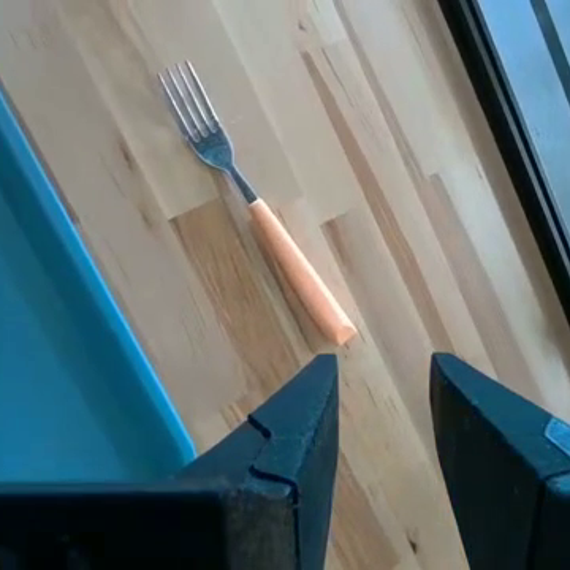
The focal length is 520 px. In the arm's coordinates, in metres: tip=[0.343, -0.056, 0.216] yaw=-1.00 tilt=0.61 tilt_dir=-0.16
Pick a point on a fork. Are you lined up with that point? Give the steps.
Fork: at (255, 208)
Spot straight below the gripper: (201, 343)
Error right in the picture ~ 0.032 m
Error up in the picture ~ 0.087 m
Picture right, in the arm's axes = (cos(yaw), sin(yaw)) = (cos(-1.00), sin(-1.00)) = (0.540, -0.841)
Picture up, in the arm's axes = (-sin(yaw), cos(yaw)) = (0.841, 0.540)
Move = error right * picture right + error up * picture up = 0.032 * (0.540, -0.841) + 0.087 * (0.841, 0.540) = (0.090, 0.020) m
New position = tip + move = (0.343, -0.056) + (0.090, 0.020) = (0.433, -0.036) m
Length of the move = sqrt(0.090**2 + 0.020**2) = 0.092 m
Lined up (within 0.02 m)? 0.092 >= 0.02, so no
